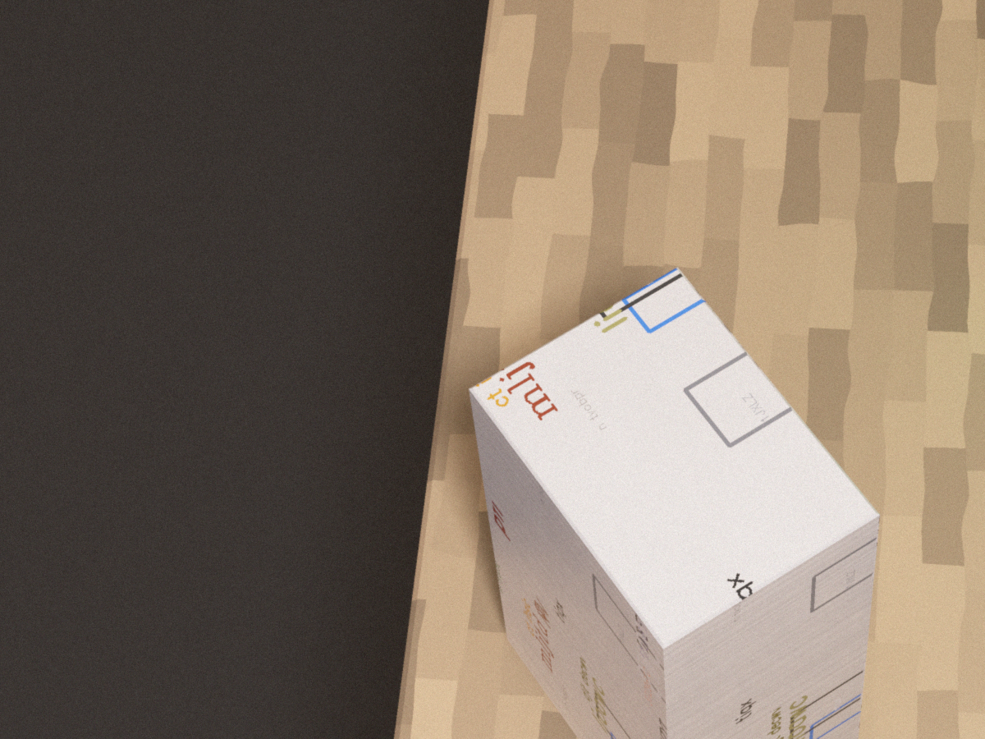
1. How much distance lies between point <487, 548> and point <385, 607>, point to point?
Options: 3111 millimetres | 755 millimetres | 1533 millimetres | 6313 millimetres
755 millimetres
2. Could you estimate how far the box near <674, 533> is from the camera?
Options: 1454 millimetres | 398 millimetres | 761 millimetres | 208 millimetres
761 millimetres
3. What's the camera depth reading for point <725, 84>?
Options: 603 millimetres | 1032 millimetres
1032 millimetres
4. the depth at point <692, 146>?
Options: 1019 millimetres | 1500 millimetres
1019 millimetres
